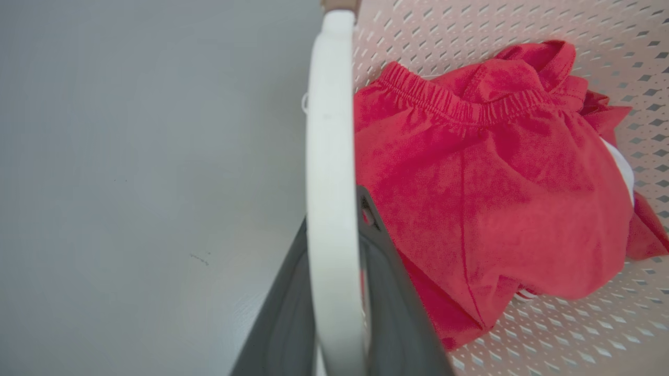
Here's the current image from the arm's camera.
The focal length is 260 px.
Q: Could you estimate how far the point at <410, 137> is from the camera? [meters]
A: 0.148 m.
